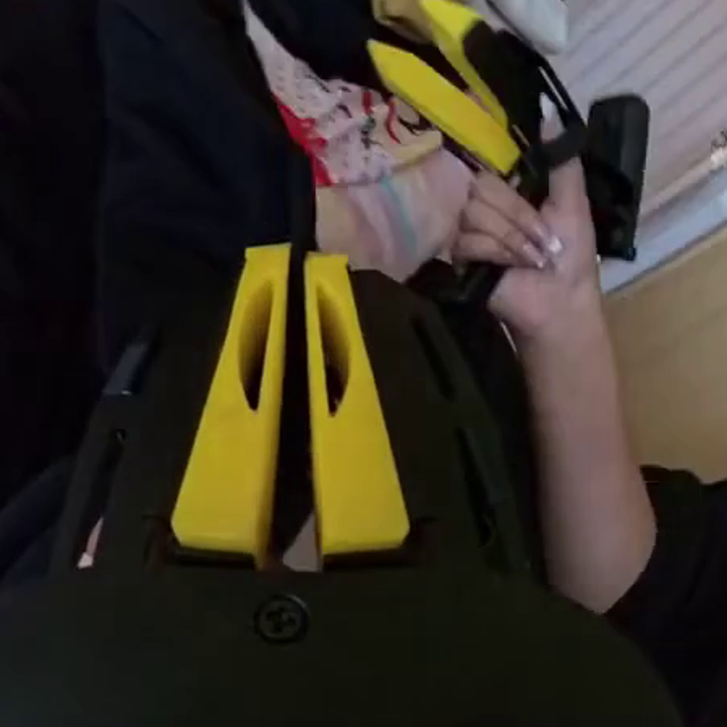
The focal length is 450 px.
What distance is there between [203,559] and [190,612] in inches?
0.54

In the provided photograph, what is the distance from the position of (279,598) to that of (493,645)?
2.7 centimetres

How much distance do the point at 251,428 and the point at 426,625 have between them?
4.3 cm

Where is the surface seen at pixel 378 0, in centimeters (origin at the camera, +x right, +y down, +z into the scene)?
(2.9, -40.7, 41.3)

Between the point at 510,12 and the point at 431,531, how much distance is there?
637 mm

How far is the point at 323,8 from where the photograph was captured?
1.414 feet

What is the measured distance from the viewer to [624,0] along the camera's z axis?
1.298 metres

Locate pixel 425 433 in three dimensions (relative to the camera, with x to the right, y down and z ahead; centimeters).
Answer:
(1.1, 1.3, 8.3)

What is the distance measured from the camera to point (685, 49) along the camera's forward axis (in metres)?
1.288

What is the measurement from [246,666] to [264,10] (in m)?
0.591

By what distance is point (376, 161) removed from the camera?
397 mm

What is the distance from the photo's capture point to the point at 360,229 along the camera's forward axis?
363 mm

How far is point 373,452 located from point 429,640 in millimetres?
33

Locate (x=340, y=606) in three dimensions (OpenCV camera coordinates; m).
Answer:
(-0.002, 0.031, 0.055)

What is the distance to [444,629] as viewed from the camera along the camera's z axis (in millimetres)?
54

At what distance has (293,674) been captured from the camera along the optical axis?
48 millimetres

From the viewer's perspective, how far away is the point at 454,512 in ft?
0.238

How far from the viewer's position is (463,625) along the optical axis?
54 mm
